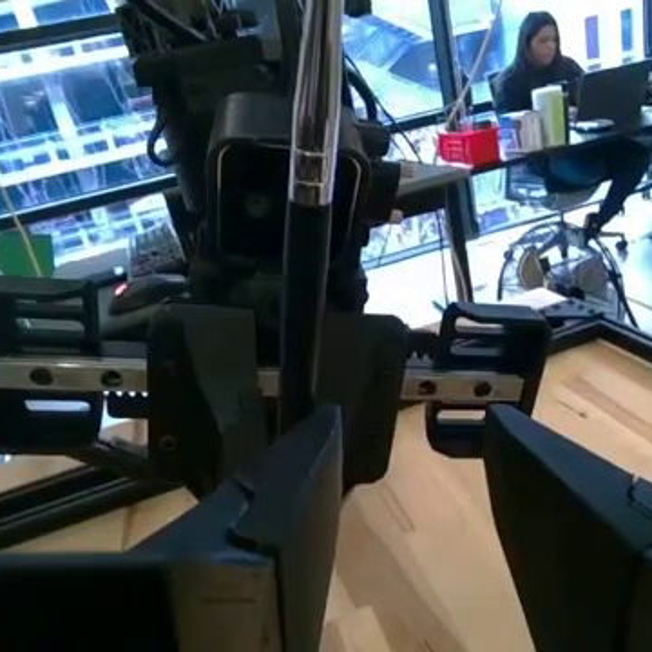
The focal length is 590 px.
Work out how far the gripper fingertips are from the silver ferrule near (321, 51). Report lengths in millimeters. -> The silver ferrule near (321, 51) is 71 millimeters away.
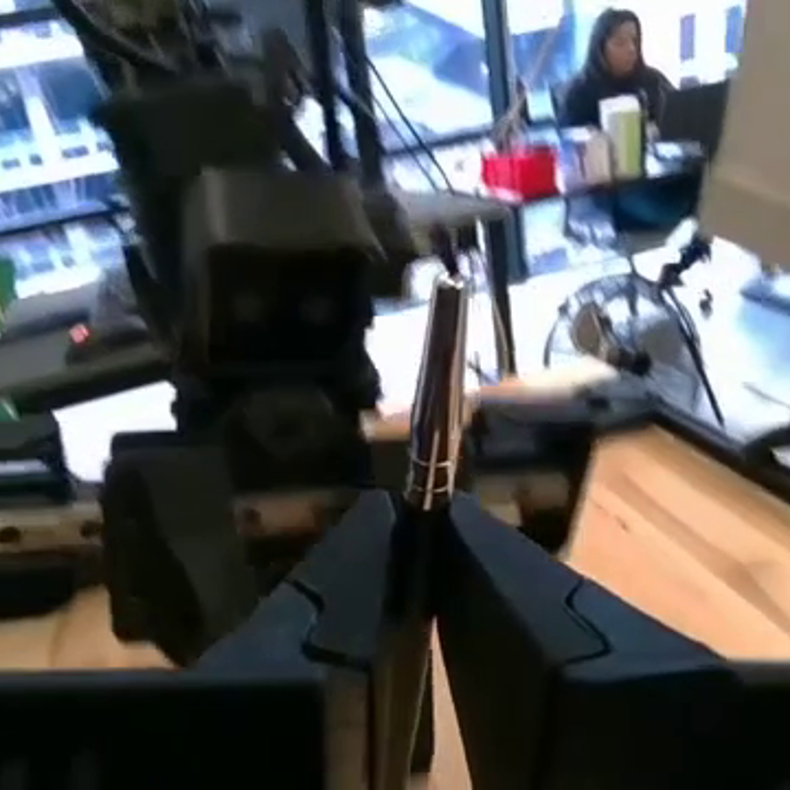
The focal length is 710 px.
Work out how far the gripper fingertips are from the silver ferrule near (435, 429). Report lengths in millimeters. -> The silver ferrule near (435, 429) is 20 millimeters away.
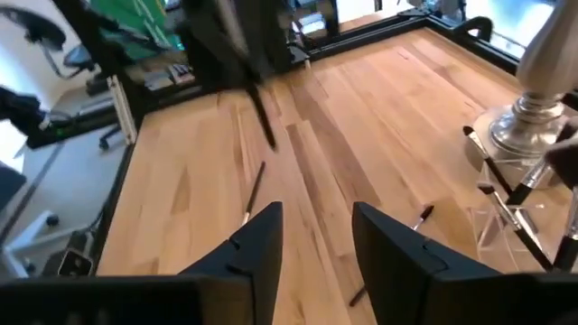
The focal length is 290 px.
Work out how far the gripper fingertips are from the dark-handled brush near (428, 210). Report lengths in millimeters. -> The dark-handled brush near (428, 210) is 292 millimeters away.
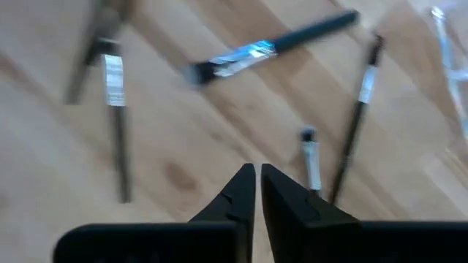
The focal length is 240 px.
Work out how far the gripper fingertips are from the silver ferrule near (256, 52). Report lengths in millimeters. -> The silver ferrule near (256, 52) is 114 millimeters away.
